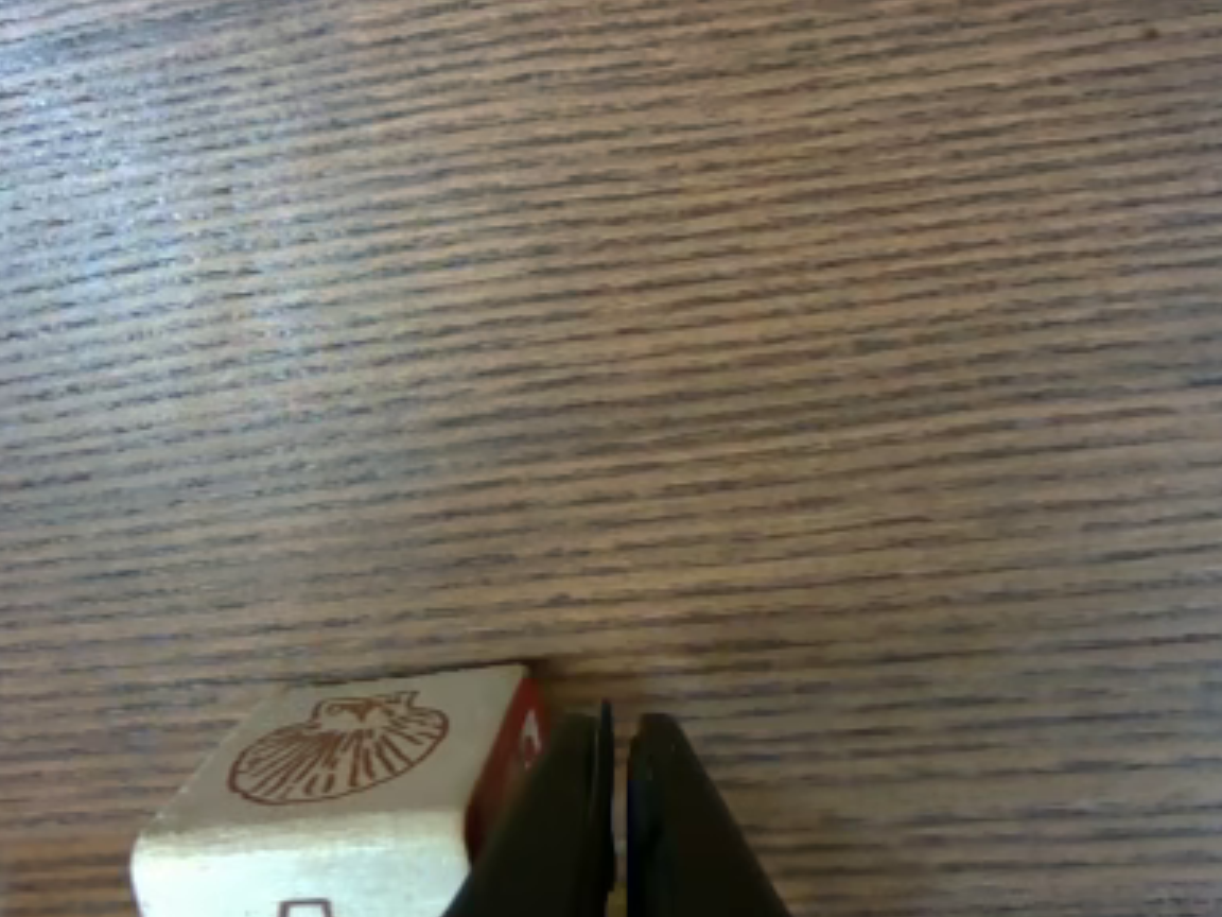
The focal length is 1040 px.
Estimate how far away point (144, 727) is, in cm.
11.9
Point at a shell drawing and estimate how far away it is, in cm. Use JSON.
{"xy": [326, 756], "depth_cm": 9.6}
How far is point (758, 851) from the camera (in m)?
0.113
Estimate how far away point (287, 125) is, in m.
0.103
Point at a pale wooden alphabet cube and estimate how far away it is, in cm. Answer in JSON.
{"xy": [303, 851], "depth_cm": 8.4}
